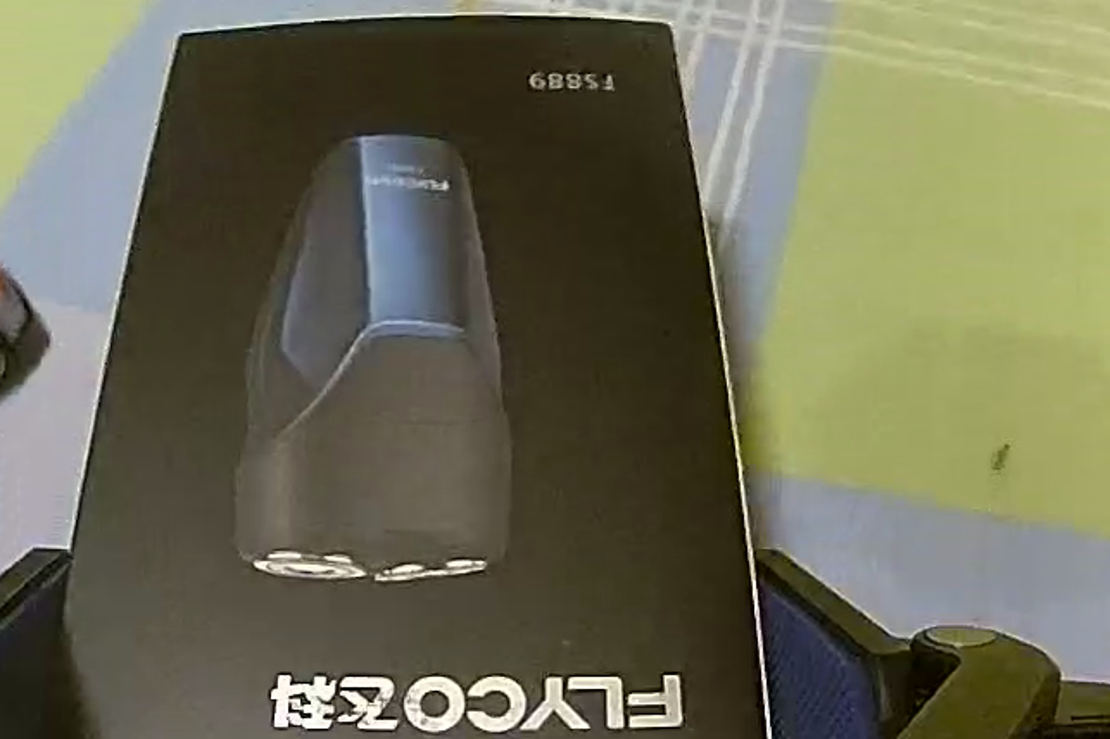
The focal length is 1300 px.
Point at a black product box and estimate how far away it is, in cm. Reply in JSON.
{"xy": [406, 648], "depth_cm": 12.0}
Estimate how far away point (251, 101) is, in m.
0.169
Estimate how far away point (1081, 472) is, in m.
0.187
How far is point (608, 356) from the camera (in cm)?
14.1
